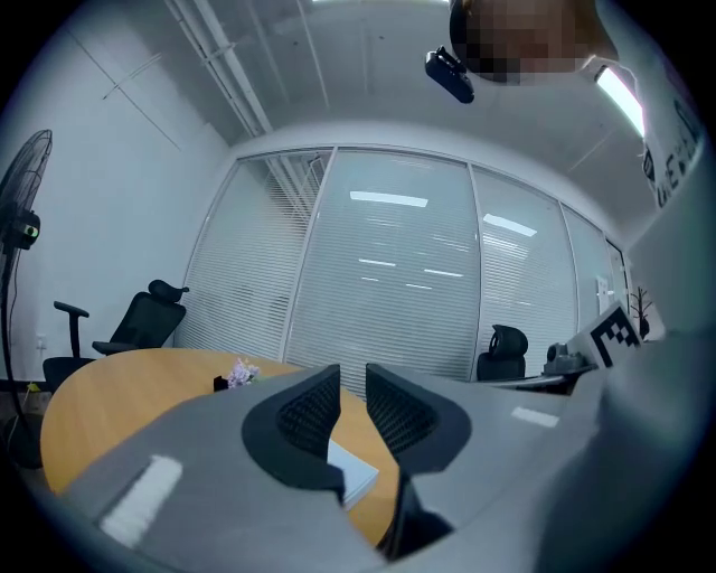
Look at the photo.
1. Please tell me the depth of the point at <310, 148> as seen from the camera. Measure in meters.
approx. 1.218 meters
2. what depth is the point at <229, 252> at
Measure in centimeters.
approx. 110.2 centimeters
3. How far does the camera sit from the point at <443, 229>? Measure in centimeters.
approx. 98.3 centimeters
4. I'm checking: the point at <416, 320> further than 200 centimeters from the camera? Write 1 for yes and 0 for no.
0
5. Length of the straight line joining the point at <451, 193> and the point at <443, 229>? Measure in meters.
approx. 0.337 meters
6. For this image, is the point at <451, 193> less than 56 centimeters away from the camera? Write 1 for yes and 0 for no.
0
